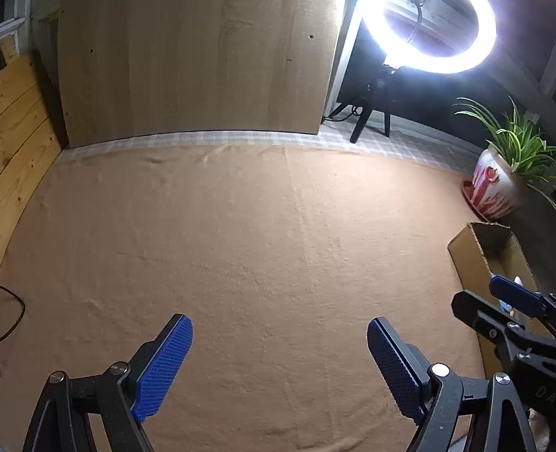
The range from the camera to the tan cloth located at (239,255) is 28.9 cm.
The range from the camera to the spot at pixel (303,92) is 43.1 cm.
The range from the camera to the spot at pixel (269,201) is 35.0 cm.
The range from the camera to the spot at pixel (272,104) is 44.1 cm.
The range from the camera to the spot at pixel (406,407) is 5.7 cm.
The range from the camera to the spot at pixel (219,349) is 21.8 cm.
